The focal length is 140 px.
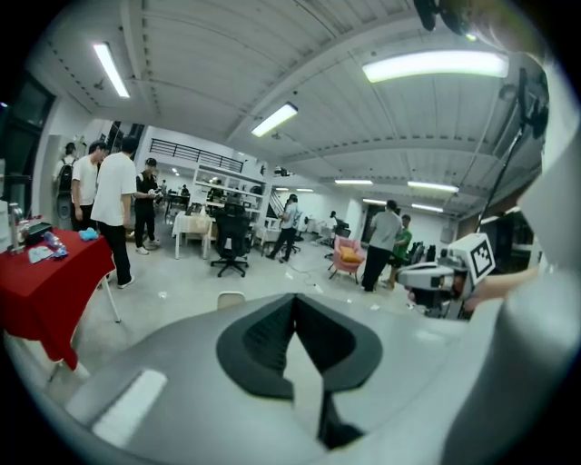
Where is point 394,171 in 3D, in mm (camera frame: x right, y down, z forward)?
(2878, -1590, 3133)

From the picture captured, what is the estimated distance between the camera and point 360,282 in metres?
2.709

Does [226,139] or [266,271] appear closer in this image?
[266,271]

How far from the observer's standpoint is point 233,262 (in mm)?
2209

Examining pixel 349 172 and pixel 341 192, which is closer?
pixel 349 172

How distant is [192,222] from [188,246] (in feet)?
3.141

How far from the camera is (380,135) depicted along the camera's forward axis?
6.437 feet

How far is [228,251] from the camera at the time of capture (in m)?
1.892

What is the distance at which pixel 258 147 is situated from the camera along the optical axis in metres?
3.704

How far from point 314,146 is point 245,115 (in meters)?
1.773

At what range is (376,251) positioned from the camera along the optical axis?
221.0 cm

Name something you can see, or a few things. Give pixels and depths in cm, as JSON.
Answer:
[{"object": "lid", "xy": [231, 299], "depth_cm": 77.2}]

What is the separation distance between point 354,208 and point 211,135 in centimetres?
544.2

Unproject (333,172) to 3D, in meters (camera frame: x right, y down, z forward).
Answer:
(1.540, -2.047, 4.680)

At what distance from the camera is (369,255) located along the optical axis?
2346mm

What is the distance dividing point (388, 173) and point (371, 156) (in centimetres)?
106.2

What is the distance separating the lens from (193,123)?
2441 millimetres

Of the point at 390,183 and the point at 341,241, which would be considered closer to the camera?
the point at 341,241
